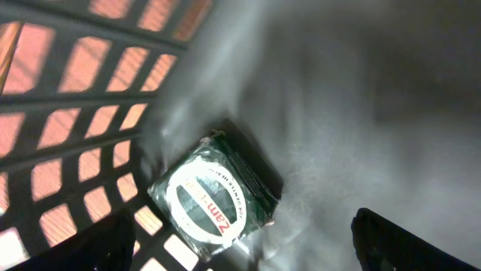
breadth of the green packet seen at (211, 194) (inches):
3.1
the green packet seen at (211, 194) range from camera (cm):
16.0
